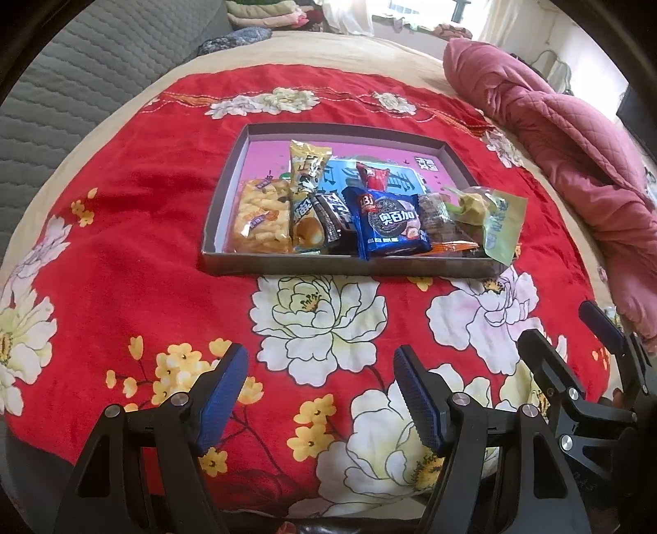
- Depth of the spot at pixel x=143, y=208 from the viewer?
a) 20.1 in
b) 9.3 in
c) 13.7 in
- b)
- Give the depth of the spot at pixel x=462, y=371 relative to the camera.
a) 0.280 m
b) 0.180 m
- b)
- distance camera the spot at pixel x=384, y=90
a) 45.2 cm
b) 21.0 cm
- a)
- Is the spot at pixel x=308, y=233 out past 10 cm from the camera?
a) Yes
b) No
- a)
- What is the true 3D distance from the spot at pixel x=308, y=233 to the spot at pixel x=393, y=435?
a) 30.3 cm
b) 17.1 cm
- b)
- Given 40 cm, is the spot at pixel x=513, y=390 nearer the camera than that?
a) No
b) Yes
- b)
